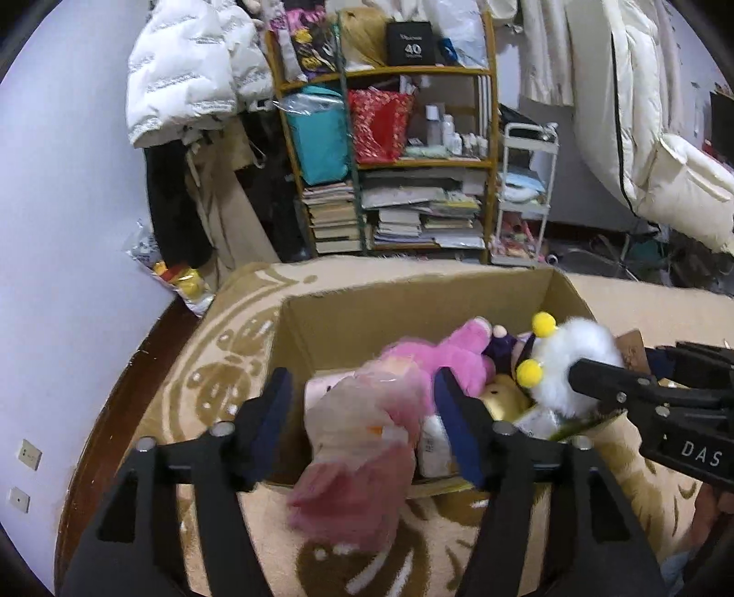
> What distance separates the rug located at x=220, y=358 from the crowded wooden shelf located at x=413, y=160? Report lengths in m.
0.817 m or so.
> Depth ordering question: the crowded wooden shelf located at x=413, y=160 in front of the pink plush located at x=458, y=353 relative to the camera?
No.
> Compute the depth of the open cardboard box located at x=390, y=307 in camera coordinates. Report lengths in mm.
Estimated at 233 mm.
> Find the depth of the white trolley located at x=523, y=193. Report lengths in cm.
It's 81.2 cm away.
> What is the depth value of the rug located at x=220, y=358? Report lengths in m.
I'd say 0.343 m.
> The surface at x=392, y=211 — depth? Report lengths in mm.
It's 993 mm away.
